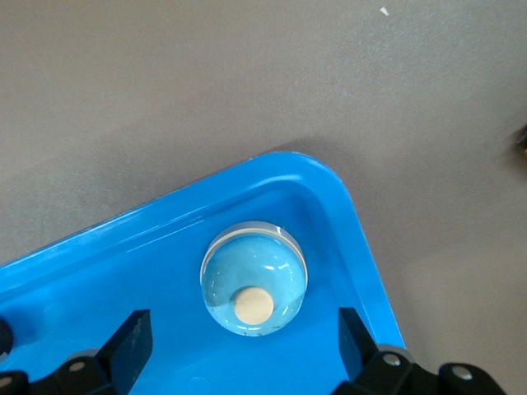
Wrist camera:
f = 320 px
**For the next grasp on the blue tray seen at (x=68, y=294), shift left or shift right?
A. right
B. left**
B.

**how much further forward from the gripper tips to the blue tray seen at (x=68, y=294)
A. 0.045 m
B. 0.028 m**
A.

